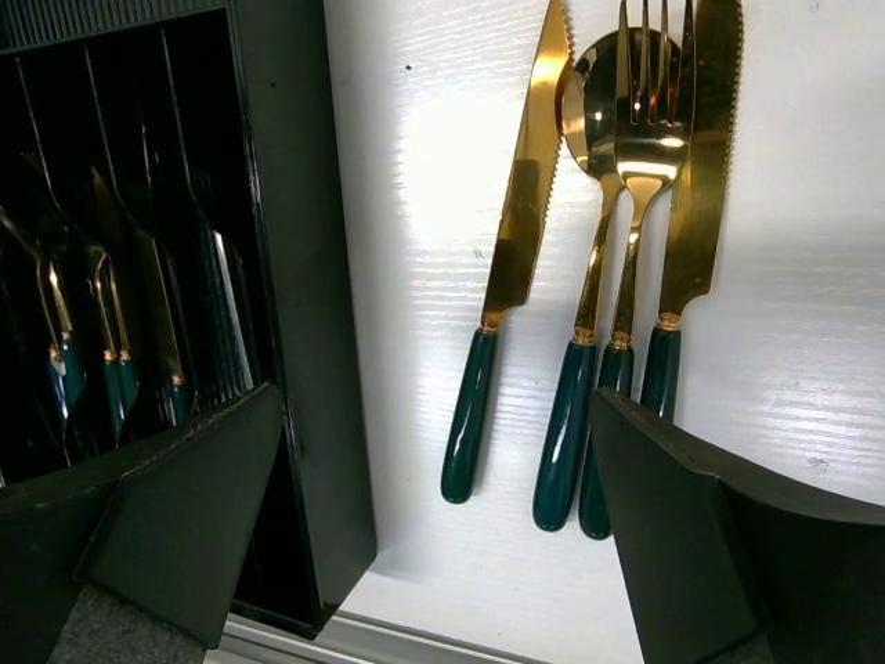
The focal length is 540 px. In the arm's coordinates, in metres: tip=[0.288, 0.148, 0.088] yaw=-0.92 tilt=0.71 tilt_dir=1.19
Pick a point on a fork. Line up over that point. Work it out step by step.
Fork: pixel (656, 104)
Going straight down, the gripper lands at: (516, 329)
Error right in the picture ≈ 0.046 m
Error up in the picture ≈ 0.080 m
Picture right, in the arm's axes = (cos(yaw), sin(yaw)) = (cos(-0.92), sin(-0.92)) = (0.606, -0.796)
Picture up, in the arm's axes = (-sin(yaw), cos(yaw)) = (0.796, 0.606)
Move = error right * picture right + error up * picture up = 0.046 * (0.606, -0.796) + 0.080 * (0.796, 0.606) = (0.092, 0.012) m
Target = tip + move = (0.288, 0.148) + (0.092, 0.012) = (0.380, 0.160) m
Length of the move = sqrt(0.092^2 + 0.012^2) = 0.093 m
Already lined up (within 0.02 m)? 0.093 >= 0.02, so no
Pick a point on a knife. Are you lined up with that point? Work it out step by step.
Knife: pixel (520, 231)
Going straight down, the gripper lands at: (516, 329)
Error right in the picture ≈ 0.001 m
Error up in the picture ≈ 0.038 m
Picture right, in the arm's axes = (cos(yaw), sin(yaw)) = (cos(-0.92), sin(-0.92)) = (0.606, -0.796)
Picture up, in the arm's axes = (-sin(yaw), cos(yaw)) = (0.796, 0.606)
Move = error right * picture right + error up * picture up = 0.001 * (0.606, -0.796) + 0.038 * (0.796, 0.606) = (0.031, 0.022) m
Target = tip + move = (0.288, 0.148) + (0.031, 0.022) = (0.319, 0.170) m
Length of the move = sqrt(0.031^2 + 0.022^2) = 0.038 m
Lined up (within 0.02 m)? 0.038 >= 0.02, so no
